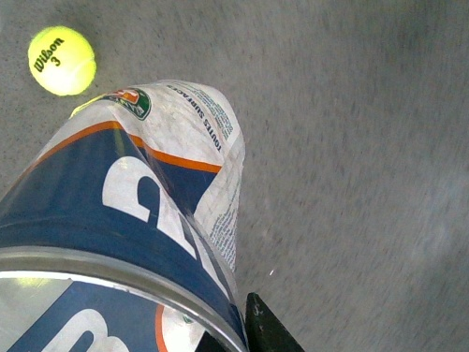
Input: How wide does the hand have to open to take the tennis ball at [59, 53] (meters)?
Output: 0.066
